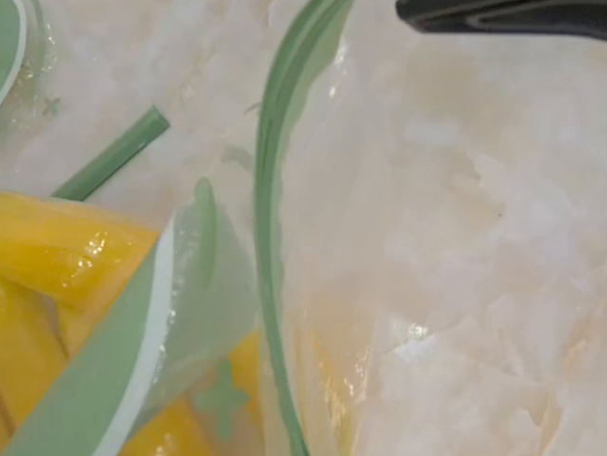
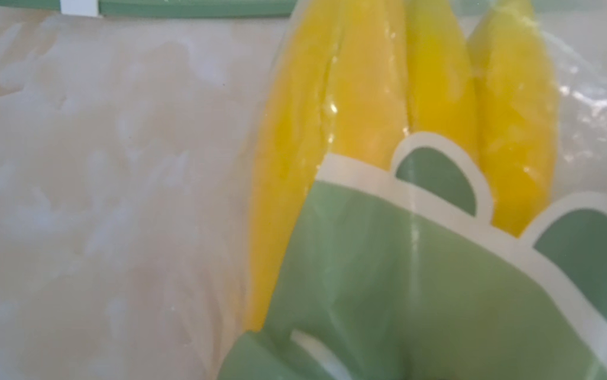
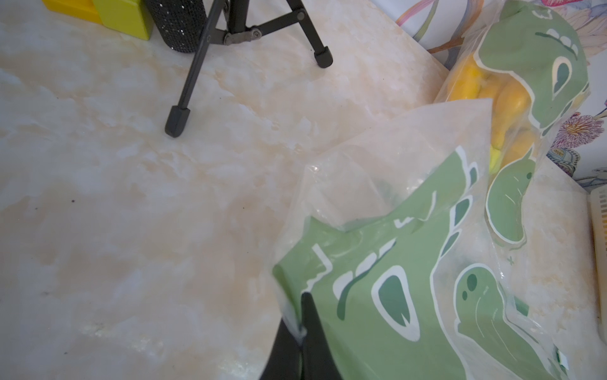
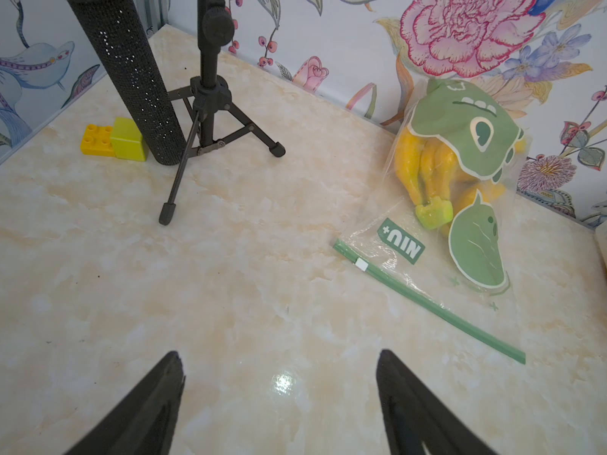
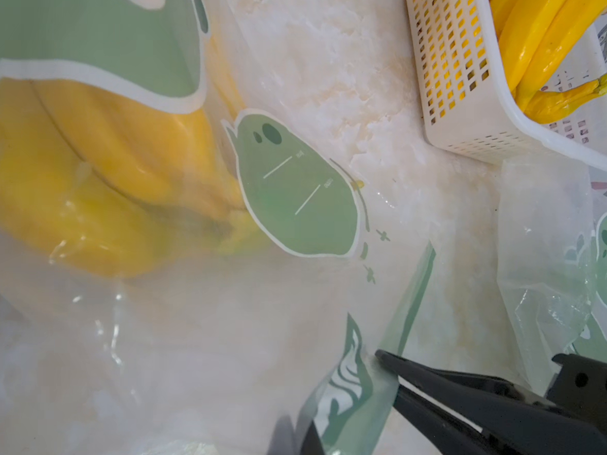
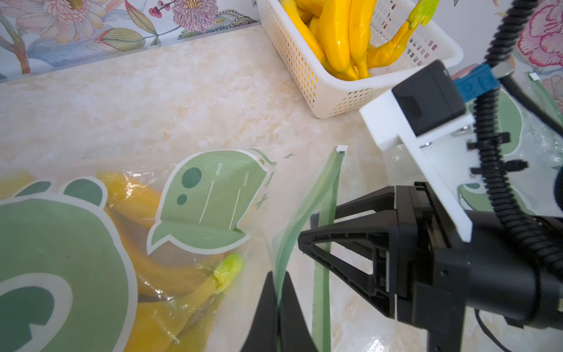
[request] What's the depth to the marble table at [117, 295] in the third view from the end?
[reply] Maybe 20.9 cm.
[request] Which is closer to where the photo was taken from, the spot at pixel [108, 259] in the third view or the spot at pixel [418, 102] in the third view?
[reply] The spot at pixel [108, 259] in the third view is nearer the lens.
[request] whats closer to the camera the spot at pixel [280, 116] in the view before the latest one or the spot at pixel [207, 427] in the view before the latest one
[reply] Closer: the spot at pixel [207, 427] in the view before the latest one
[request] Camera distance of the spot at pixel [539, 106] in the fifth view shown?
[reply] The spot at pixel [539, 106] in the fifth view shown sits about 41.4 cm away.
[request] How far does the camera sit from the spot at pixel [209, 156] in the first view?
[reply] Around 31.1 cm.
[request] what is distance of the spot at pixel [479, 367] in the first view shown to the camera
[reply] Looks like 26.4 cm.
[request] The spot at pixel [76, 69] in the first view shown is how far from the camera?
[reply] 33.7 cm from the camera.
